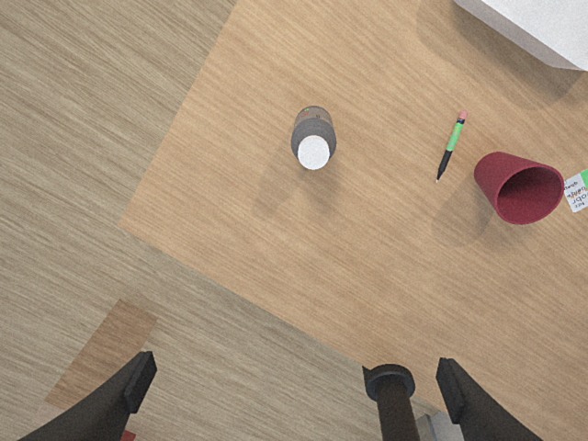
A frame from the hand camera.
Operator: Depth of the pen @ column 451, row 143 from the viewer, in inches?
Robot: around 17.6 inches
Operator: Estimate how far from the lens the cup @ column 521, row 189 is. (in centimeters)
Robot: around 44.5 centimeters
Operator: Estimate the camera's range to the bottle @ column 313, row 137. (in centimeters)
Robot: around 33.6 centimeters
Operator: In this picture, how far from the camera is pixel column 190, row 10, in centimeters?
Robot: around 114.2 centimeters
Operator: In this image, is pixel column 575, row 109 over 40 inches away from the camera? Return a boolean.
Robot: false
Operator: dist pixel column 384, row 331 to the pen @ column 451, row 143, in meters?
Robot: around 0.331 meters
